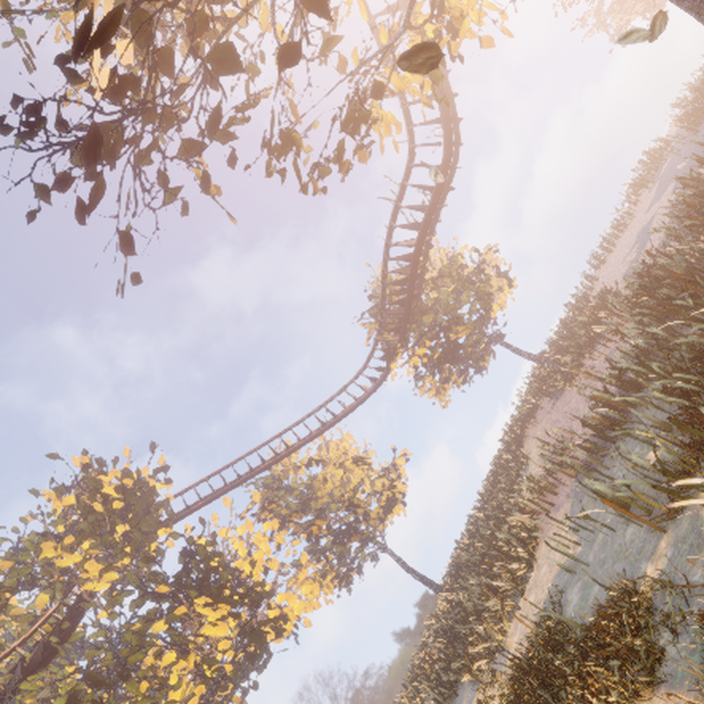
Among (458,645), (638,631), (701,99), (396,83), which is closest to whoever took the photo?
(638,631)

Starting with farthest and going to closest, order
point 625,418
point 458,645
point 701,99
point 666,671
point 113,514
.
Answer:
point 701,99 > point 113,514 > point 458,645 > point 625,418 > point 666,671

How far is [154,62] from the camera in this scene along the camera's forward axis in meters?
6.05

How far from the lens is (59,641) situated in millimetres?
18214

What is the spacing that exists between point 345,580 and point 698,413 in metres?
29.0

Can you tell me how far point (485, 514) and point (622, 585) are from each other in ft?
68.5

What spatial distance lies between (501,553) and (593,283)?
2113 centimetres

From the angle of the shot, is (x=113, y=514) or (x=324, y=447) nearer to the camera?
(x=113, y=514)

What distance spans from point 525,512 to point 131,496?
57.5ft

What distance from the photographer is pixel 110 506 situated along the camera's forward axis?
2521 centimetres

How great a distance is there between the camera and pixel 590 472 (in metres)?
14.8

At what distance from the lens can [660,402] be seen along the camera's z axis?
11712 millimetres

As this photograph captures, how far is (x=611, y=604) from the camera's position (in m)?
8.12

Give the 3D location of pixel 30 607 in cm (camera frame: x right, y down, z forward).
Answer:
(-1284, 1022, 1939)

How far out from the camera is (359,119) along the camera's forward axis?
27.0ft

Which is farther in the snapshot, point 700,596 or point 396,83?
point 396,83

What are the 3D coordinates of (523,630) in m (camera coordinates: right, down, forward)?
(4.57, 7.50, 13.80)

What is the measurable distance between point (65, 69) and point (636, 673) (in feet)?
33.1

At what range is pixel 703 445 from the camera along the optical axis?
812 cm

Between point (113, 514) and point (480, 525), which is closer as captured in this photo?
point (113, 514)

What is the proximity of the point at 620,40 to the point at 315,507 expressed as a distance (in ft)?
96.9

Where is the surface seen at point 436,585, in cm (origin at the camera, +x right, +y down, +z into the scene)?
(482, 1366, 2968)

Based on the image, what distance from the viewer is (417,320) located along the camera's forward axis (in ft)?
94.5
